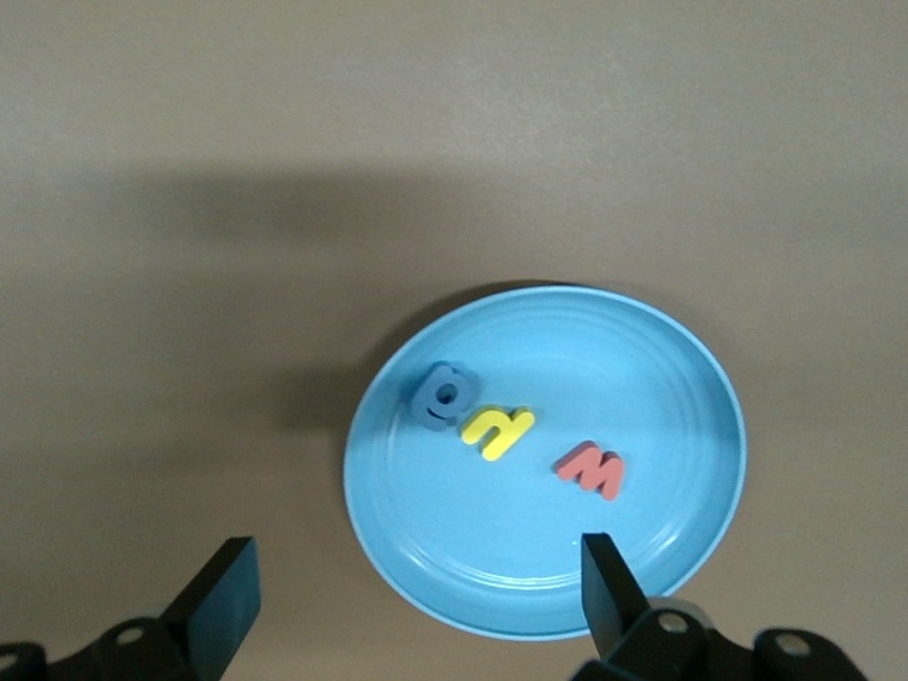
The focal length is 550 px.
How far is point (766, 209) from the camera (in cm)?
25.6
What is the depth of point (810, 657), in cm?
9.1
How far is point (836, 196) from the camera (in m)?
0.255
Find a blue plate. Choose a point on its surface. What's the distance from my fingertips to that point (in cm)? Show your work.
Where the fingertips would meet: at (421, 542), depth ≈ 16.4 cm
Blue plate: at (474, 538), depth ≈ 29.8 cm
Ahead = object depth − fingertip depth = 29.8 − 16.4 = 13.4 cm
Right of the fingertips ≈ 2.0 cm
Down from the fingertips ≈ 4.7 cm
Distance = √(ahead² + right² + down²) = √(13.4² + 2.0² + 4.7²) = 14.3 cm
